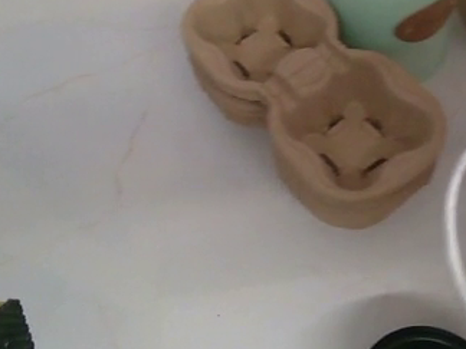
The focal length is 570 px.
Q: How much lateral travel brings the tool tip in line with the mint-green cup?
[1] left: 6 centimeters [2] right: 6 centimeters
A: 2
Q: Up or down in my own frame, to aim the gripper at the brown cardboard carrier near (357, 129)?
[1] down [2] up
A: 1
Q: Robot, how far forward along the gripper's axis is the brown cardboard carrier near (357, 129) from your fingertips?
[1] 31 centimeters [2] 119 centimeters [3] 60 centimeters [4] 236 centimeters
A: 1
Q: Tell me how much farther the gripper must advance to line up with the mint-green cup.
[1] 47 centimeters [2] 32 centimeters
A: 2
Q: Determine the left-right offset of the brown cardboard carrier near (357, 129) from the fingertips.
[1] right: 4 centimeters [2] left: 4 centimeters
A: 1
